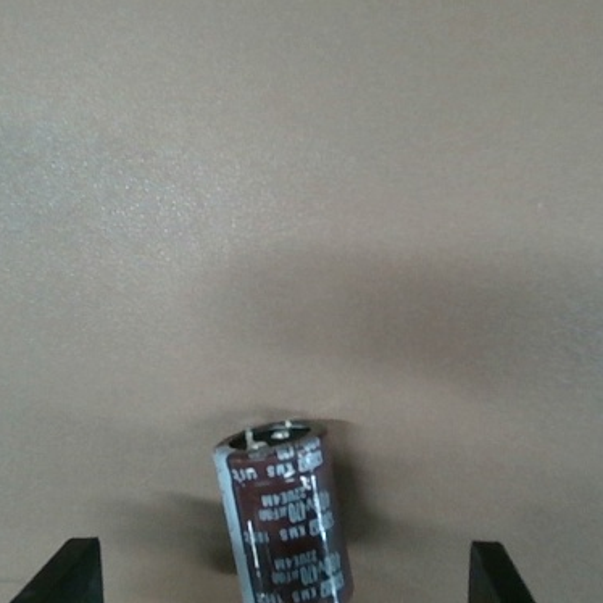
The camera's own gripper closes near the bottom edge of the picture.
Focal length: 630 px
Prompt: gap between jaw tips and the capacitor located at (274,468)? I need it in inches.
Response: 1.4

